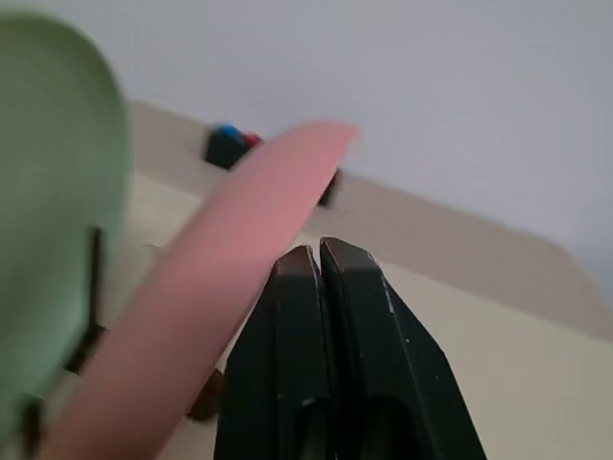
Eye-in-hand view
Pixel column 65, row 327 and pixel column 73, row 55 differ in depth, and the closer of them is pixel column 73, row 55.
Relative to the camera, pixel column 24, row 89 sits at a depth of 17.5 centimeters.
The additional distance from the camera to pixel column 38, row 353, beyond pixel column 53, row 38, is 5.1 centimeters.
